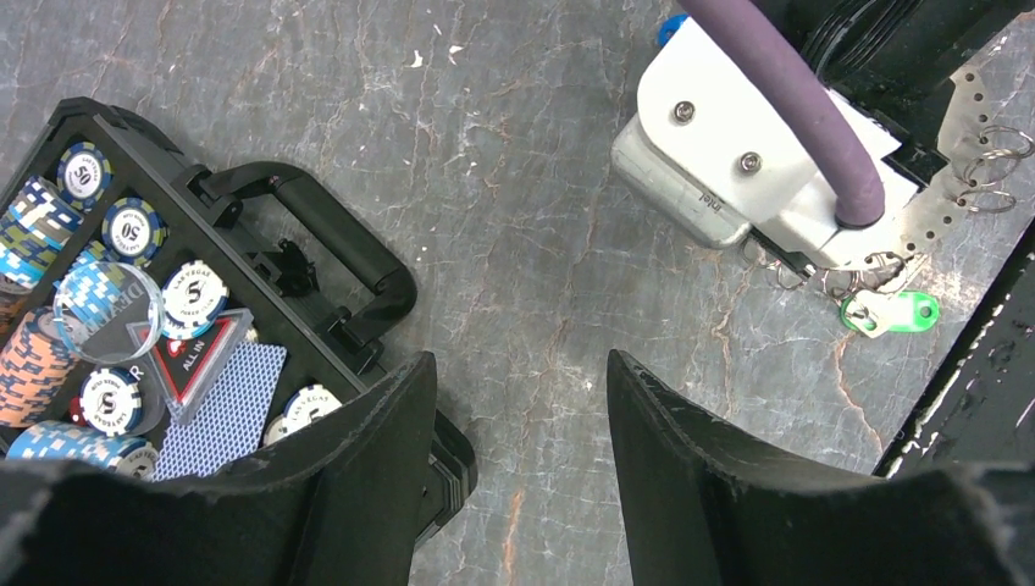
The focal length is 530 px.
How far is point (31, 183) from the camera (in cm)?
30.1
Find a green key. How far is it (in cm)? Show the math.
Pixel: (897, 314)
Edges: (841, 314), (939, 314)
Size in pixels = 939 − 841 = 98 px
Actual size ≈ 5.0 cm
Distance from the camera = focal length × actual size ÷ size in pixels = 530 × 5.0 ÷ 98 = 27.0 cm
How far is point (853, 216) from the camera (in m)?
0.107
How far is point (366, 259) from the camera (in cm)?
31.6
